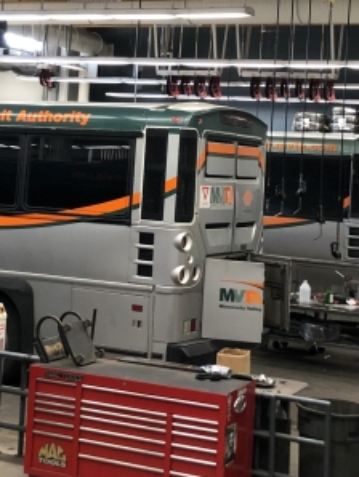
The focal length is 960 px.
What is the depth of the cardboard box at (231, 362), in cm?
885.9
